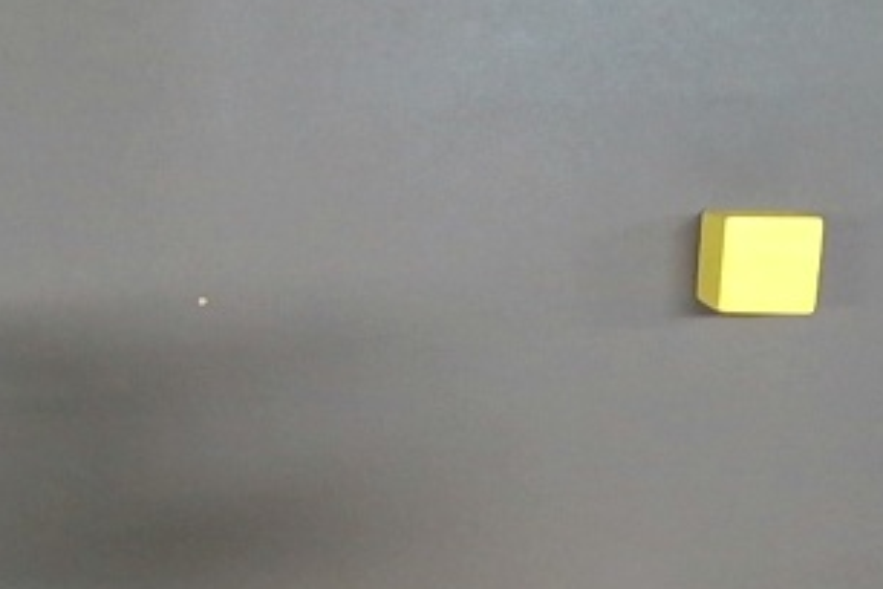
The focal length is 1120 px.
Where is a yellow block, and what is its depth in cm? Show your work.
Location: (763, 258)
Edge pixels: (699, 262), (820, 262)
Apparent size = 820 - 699 = 121 px
Actual size ~ 6.0 cm
Distance = focal length * actual size / apparent size = 1120 * 6.0 / 121 = 55.5 cm
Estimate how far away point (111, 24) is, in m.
0.582
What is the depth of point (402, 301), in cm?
61.4
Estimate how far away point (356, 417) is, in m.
0.630
